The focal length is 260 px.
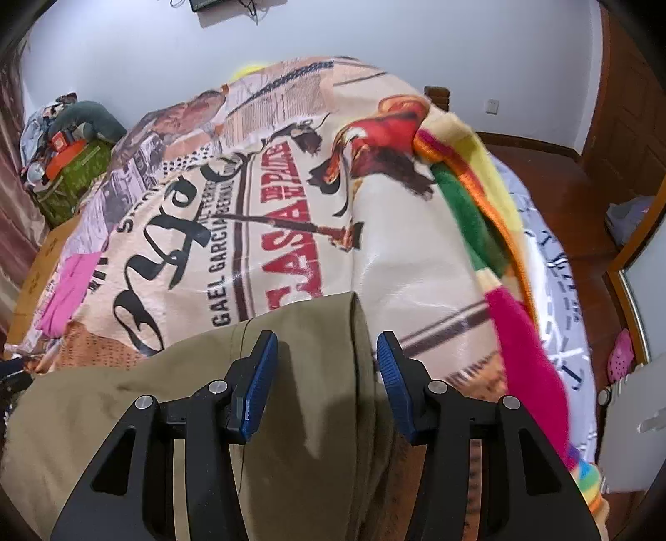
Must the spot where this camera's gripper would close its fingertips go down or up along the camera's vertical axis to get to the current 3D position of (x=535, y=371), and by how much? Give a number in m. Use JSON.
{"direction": "down", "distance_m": 0.020}

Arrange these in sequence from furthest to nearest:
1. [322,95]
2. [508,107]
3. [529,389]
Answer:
[508,107] → [322,95] → [529,389]

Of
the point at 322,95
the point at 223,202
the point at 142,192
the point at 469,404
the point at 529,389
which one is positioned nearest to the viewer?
the point at 469,404

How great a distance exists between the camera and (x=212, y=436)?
2.09 inches

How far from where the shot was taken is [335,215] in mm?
200

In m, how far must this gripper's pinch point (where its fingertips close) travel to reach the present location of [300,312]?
0.023

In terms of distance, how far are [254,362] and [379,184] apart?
131mm

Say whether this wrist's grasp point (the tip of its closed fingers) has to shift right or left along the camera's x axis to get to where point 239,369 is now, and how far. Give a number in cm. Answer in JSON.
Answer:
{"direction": "left", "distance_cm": 3.2}

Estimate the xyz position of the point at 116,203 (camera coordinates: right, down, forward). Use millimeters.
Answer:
(-432, -149, 386)

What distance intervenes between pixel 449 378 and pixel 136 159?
0.642 metres

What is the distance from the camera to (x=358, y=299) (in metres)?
0.137

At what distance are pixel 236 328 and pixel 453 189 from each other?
0.205 m

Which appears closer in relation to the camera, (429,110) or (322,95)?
(429,110)

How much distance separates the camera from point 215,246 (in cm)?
18.1

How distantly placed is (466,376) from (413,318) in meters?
0.044

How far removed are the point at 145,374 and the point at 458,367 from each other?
0.191 metres

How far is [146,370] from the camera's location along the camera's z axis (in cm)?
13.3

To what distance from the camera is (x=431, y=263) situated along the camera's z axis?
0.139 metres

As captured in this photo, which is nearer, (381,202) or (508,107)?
(381,202)

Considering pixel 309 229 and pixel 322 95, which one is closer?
pixel 309 229

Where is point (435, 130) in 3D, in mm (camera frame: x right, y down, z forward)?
(99, -130, 190)

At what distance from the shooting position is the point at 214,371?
0.122 meters

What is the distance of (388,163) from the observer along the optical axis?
172 mm

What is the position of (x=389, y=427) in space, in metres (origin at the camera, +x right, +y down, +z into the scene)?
(0.031, 0.072, 0.104)

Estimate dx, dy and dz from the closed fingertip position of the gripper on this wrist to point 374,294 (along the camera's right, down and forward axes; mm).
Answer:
(26, -26, 13)

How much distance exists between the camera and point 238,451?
92mm

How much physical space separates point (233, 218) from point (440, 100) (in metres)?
0.658
